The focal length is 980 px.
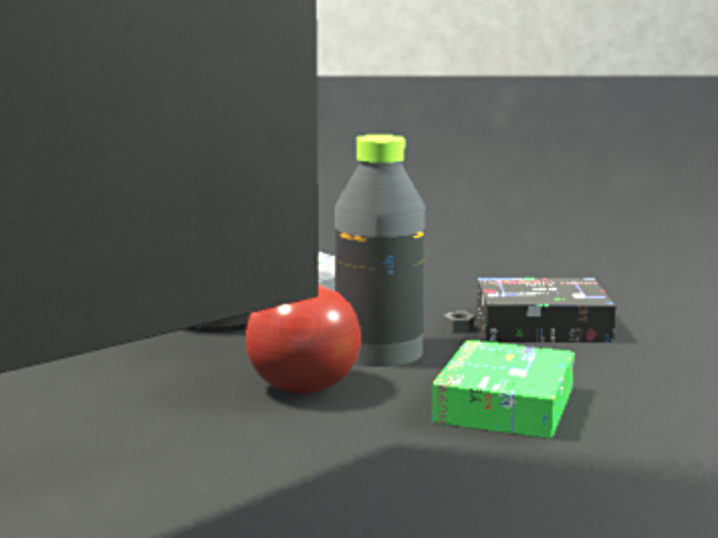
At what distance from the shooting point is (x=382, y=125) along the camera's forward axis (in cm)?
202.8

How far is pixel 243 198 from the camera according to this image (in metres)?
0.46

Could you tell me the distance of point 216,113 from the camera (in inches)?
17.33

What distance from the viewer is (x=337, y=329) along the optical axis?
0.56 meters

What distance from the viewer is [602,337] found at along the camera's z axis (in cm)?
67.4

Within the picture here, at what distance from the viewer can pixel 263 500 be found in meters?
0.46

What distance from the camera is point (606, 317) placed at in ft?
2.20

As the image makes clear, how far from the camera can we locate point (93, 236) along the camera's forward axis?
1.352 feet

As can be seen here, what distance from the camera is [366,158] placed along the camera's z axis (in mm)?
614

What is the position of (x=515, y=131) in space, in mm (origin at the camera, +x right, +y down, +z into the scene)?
(314, -277, 1935)
